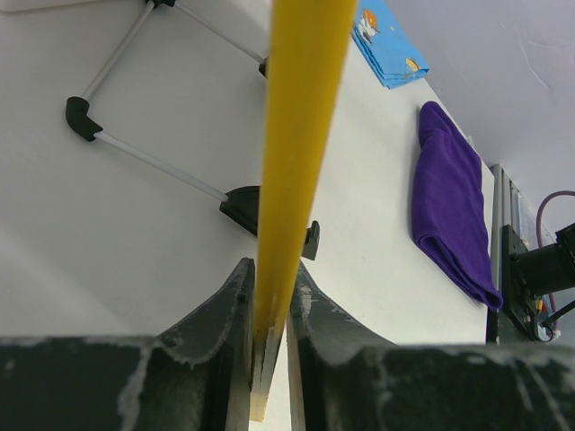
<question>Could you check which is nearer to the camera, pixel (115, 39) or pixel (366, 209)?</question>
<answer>Pixel (115, 39).</answer>
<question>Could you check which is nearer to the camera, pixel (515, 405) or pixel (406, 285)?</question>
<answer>Pixel (515, 405).</answer>
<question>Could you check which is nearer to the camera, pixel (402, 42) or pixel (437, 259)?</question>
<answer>Pixel (437, 259).</answer>
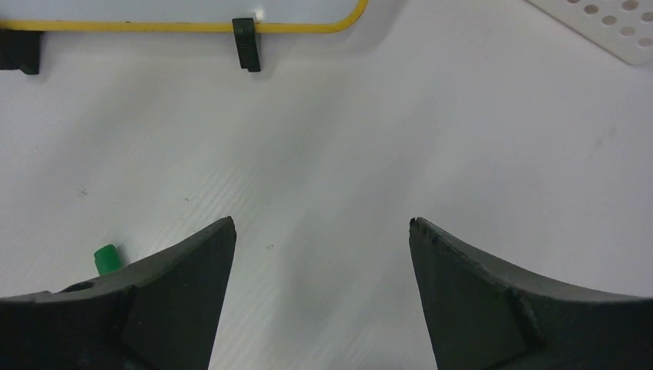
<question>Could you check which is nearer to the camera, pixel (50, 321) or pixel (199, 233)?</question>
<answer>Pixel (50, 321).</answer>
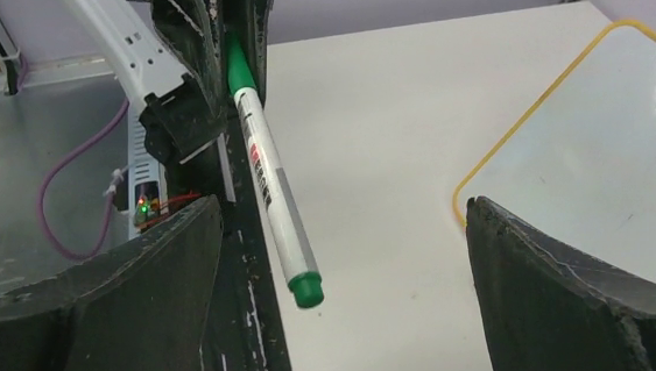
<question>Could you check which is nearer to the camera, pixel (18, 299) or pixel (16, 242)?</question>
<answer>Pixel (18, 299).</answer>
